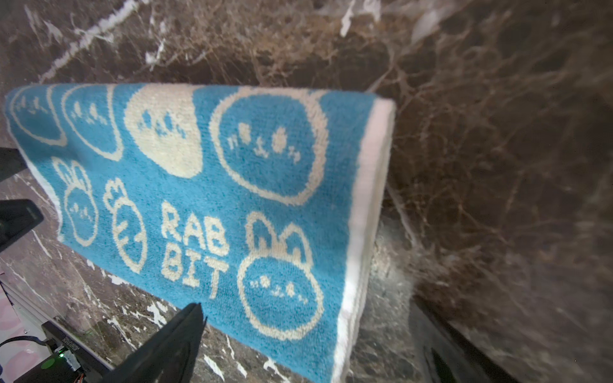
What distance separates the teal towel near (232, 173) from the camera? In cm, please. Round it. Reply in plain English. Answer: Looks like 9 cm.
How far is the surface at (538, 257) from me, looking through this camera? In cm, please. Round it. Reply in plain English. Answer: Somewhere near 8 cm.
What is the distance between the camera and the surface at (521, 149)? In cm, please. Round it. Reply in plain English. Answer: About 7 cm.
